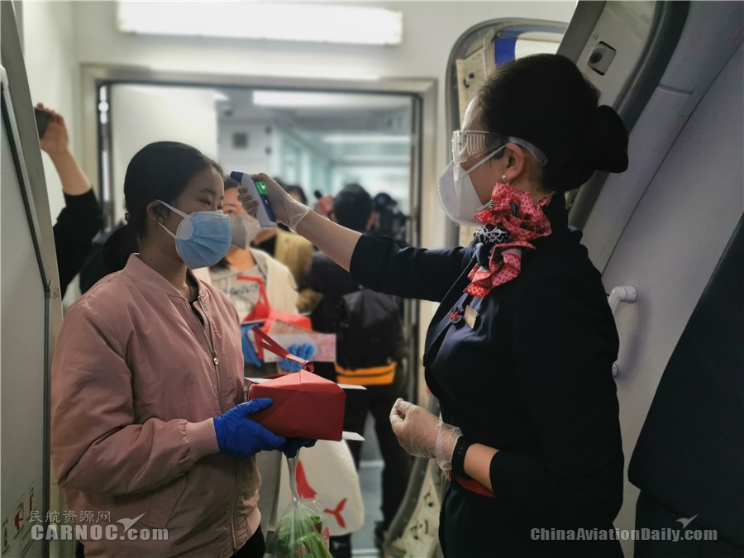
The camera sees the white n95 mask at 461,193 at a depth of 1.76 m.
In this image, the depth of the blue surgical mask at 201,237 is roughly 1.71 m.
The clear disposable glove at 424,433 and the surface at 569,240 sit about 0.49 m from each other.
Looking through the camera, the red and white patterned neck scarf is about 1.62 m away.
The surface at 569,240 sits 1.62 m from the camera.
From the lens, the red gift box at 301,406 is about 1.66 m away.
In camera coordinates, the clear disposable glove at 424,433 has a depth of 1.69 m.
